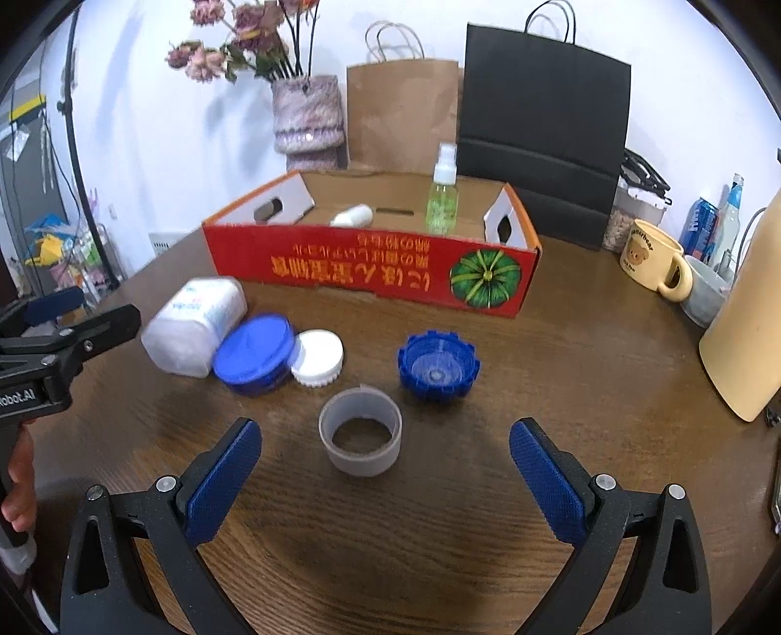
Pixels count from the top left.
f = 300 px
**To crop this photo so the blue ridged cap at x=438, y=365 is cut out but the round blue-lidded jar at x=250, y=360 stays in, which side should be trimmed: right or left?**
right

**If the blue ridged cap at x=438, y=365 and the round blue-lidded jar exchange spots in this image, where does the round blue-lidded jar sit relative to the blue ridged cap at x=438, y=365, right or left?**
right

